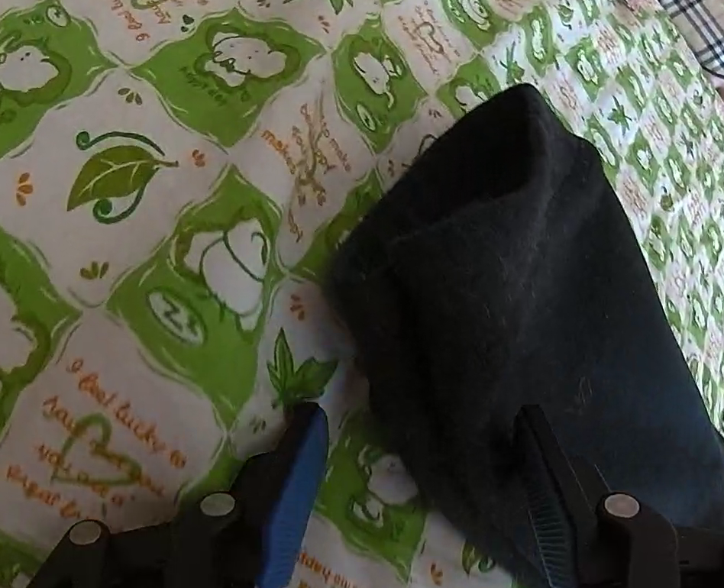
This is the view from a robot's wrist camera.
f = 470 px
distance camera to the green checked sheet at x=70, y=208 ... 9 cm
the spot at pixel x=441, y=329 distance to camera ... 12 cm
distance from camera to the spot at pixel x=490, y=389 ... 12 cm
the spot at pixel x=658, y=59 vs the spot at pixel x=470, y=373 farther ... the spot at pixel x=658, y=59
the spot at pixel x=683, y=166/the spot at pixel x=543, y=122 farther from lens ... the spot at pixel x=683, y=166
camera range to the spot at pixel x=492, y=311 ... 11 cm
